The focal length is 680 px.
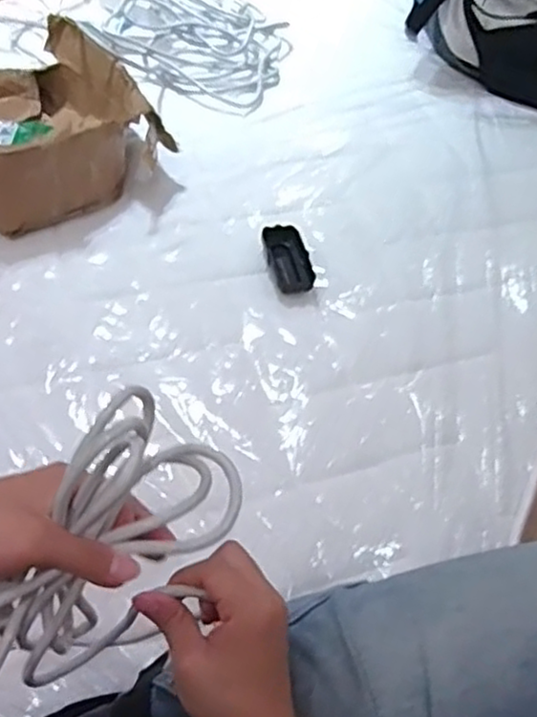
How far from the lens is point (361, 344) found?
85.5cm

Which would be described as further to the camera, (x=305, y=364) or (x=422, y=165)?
(x=422, y=165)

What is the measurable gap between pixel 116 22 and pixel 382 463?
2.958ft

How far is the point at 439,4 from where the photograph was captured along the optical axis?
1346mm

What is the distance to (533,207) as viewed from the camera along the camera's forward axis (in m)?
1.061

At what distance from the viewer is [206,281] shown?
2.978 ft

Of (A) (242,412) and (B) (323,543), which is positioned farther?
(A) (242,412)

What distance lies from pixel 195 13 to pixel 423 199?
56.5cm

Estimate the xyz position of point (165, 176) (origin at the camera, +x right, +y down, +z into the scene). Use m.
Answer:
(-0.150, -0.263, 1.028)

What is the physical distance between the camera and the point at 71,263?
2.985ft

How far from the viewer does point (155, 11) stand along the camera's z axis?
4.051ft

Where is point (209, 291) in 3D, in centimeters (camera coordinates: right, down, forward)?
(-7.6, -8.5, 89.6)

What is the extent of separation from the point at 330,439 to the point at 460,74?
2.837 ft

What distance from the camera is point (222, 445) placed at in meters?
0.735

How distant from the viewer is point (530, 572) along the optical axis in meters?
0.471

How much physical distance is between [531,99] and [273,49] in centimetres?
46.6

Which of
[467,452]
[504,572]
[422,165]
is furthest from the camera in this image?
[422,165]

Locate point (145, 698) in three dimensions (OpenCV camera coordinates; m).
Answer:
(-0.090, 0.249, 0.481)

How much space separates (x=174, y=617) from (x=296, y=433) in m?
0.359

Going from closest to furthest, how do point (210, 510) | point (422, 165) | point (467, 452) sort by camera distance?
point (210, 510)
point (467, 452)
point (422, 165)

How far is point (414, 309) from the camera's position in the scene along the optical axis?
0.901 meters

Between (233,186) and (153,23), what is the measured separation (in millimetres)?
396

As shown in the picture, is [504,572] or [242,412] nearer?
[504,572]
